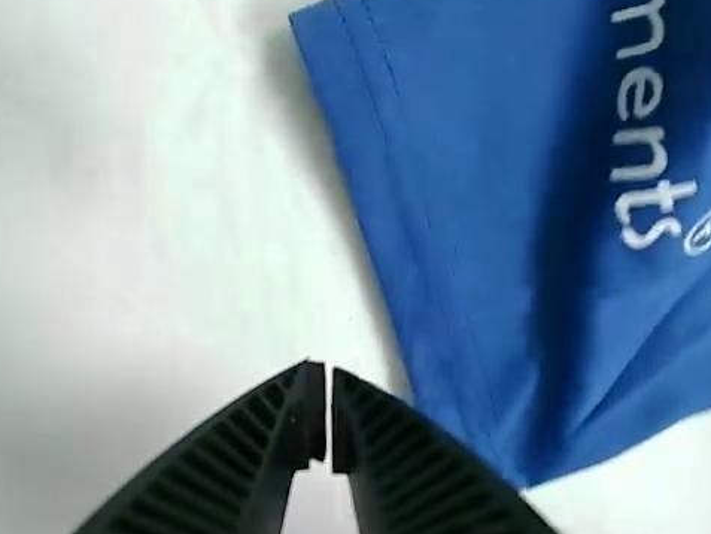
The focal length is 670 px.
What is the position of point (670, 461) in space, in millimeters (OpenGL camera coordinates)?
(109, -67, -231)

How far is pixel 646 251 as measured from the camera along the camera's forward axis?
0.19 m

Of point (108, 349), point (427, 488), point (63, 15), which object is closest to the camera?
point (427, 488)

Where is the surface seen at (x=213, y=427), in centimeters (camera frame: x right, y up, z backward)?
(-2.3, -2.6, -10.9)

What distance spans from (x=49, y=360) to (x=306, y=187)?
0.323 ft

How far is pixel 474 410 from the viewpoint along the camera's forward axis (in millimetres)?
216

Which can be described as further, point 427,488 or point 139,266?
point 139,266

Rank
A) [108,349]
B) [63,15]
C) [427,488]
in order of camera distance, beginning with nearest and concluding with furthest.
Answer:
[427,488], [63,15], [108,349]

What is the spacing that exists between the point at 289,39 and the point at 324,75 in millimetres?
12

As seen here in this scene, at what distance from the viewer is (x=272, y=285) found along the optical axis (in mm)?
202

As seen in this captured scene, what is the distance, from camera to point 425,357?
21.1cm

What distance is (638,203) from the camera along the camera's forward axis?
187 mm

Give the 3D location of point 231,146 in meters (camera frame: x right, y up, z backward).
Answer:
(-0.034, 0.033, -0.186)

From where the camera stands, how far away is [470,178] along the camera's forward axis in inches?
7.48

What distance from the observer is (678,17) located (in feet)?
0.56

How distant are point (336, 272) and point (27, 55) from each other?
10.0 cm

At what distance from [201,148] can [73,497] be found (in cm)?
13.3

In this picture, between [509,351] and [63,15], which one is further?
[509,351]

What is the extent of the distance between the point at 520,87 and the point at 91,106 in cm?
11.4

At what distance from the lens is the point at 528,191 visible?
0.19 m

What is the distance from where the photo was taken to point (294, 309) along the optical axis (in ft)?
0.67

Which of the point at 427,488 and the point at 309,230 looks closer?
the point at 427,488

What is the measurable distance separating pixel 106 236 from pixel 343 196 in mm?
69
